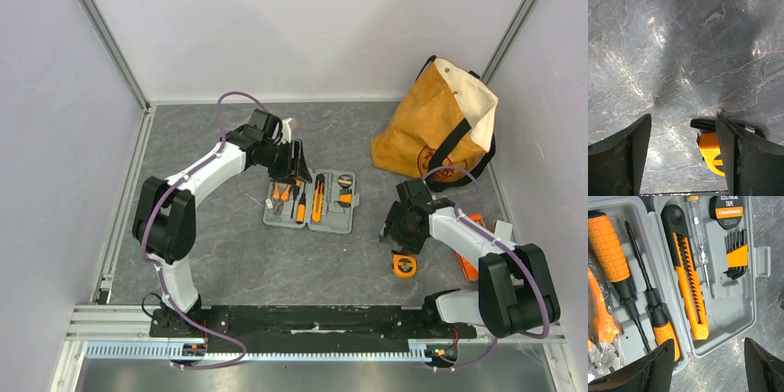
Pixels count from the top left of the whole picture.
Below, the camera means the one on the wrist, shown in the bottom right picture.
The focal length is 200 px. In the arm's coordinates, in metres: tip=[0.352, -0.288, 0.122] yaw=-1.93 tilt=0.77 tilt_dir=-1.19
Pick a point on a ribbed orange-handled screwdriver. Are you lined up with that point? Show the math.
Ribbed orange-handled screwdriver: at (606, 250)
Spot straight below the gripper: (661, 310)
Offset right in the picture ≈ -0.044 m
Offset up in the picture ≈ 0.065 m
Picture right, in the arm's axes = (cos(yaw), sin(yaw)) = (cos(-1.93), sin(-1.93)) = (-0.352, -0.936)
Picture up, in the arm's axes = (-sin(yaw), cos(yaw)) = (0.936, -0.352)
Move = offset right × picture right + offset up × picture up = -0.044 × (-0.352, -0.936) + 0.065 × (0.936, -0.352) = (0.076, 0.018) m
Target = tip + move = (0.352, -0.288) + (0.076, 0.018) = (0.428, -0.270) m
Distance to move = √(0.076² + 0.018²) = 0.078 m
Lined up (within 0.02 m)? 0.078 ≥ 0.02, so no
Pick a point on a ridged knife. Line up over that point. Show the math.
Ridged knife: at (688, 281)
Spot straight below the gripper: (661, 310)
Offset right in the picture ≈ 0.038 m
Offset up in the picture ≈ 0.027 m
Picture right, in the arm's axes = (cos(yaw), sin(yaw)) = (cos(-1.93), sin(-1.93)) = (-0.352, -0.936)
Picture up, in the arm's axes = (-sin(yaw), cos(yaw)) = (0.936, -0.352)
Move = offset right × picture right + offset up × picture up = 0.038 × (-0.352, -0.936) + 0.027 × (0.936, -0.352) = (0.012, -0.045) m
Target = tip + move = (0.352, -0.288) + (0.012, -0.045) = (0.364, -0.333) m
Distance to move = √(0.012² + (-0.045)²) = 0.047 m
Lined up before the move (within 0.02 m)? 0.047 ≥ 0.02, so no
